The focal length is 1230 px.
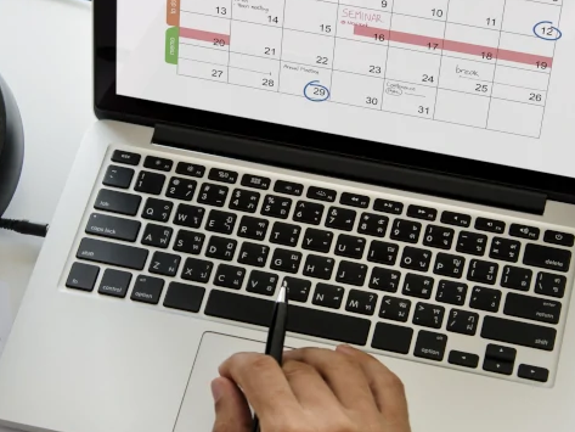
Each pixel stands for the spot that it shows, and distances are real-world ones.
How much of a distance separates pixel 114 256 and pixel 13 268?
9 cm

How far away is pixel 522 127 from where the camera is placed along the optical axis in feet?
2.78

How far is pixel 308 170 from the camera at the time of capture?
89cm

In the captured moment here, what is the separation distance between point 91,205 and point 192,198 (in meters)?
0.07

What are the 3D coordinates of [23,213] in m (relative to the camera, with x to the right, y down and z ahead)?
(-0.20, 0.00, 0.92)

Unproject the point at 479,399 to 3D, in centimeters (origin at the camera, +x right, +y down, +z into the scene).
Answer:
(12, 12, 79)

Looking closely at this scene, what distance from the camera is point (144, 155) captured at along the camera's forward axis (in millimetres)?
893

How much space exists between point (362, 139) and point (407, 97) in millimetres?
45

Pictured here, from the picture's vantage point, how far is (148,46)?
0.87m

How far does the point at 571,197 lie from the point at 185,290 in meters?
0.28

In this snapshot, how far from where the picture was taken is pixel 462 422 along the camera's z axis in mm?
784

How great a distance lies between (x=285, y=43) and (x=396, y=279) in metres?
0.18

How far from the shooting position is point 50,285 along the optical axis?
2.76ft

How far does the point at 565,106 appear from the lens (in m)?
0.83

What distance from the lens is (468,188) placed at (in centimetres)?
87

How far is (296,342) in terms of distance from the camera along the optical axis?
82 cm

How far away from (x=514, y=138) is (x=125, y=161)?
0.28m

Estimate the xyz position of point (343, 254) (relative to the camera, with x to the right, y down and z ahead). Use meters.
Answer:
(0.04, 0.03, 0.85)
